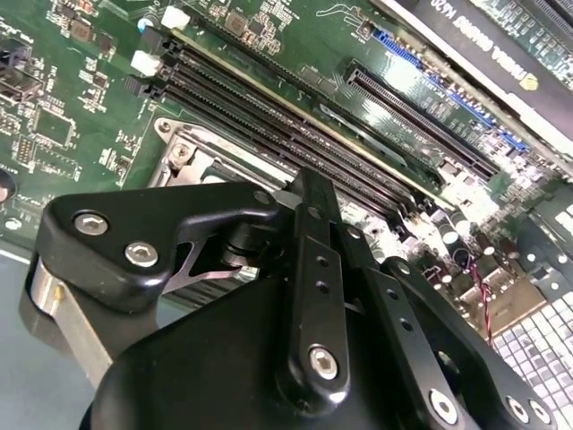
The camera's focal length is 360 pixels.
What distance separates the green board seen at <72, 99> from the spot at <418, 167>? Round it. 16 cm
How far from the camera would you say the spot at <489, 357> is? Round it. 9 cm
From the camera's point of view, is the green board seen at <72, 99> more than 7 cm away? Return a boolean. true
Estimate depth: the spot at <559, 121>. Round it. 9 cm
